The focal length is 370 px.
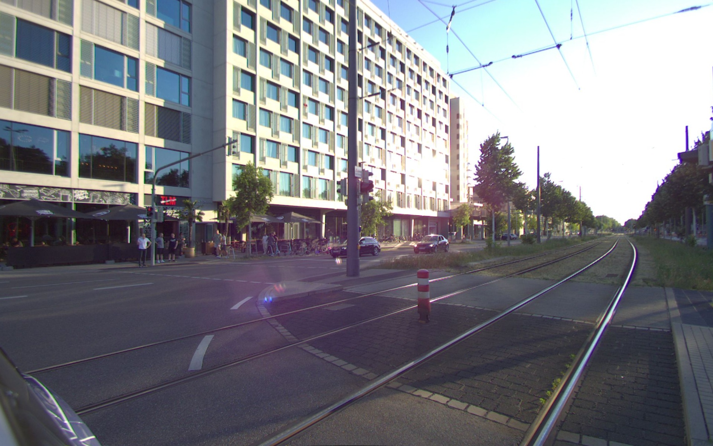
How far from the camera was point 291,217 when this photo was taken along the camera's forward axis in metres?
35.0

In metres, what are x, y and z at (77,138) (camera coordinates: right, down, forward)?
(-18.47, -5.48, 24.98)

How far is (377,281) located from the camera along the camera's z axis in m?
10.7

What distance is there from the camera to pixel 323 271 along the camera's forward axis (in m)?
15.1

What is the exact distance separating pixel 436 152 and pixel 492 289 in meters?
60.4

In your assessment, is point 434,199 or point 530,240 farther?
point 434,199

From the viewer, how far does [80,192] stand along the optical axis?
25255mm

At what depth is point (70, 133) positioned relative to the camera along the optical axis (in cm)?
2485

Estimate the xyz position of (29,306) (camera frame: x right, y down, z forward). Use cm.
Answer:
(-701, 179, 807)

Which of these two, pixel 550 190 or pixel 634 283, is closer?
pixel 634 283

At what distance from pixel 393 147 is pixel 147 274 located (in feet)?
143

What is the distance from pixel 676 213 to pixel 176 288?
4257cm

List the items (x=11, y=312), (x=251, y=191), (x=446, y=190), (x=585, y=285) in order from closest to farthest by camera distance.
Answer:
1. (x=11, y=312)
2. (x=585, y=285)
3. (x=251, y=191)
4. (x=446, y=190)

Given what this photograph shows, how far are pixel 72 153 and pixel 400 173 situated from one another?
41.3 metres

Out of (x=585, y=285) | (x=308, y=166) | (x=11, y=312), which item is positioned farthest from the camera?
(x=308, y=166)

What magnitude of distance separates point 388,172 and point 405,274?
42.3m

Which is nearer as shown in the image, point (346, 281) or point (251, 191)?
point (346, 281)

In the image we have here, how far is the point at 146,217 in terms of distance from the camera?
23.7m

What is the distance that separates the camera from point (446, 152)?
233 feet

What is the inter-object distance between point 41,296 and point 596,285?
14.7 meters

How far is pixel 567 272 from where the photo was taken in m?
13.3

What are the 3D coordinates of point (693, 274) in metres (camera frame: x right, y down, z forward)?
(9.72, 1.44, 10.51)

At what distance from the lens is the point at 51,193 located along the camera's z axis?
2403 centimetres
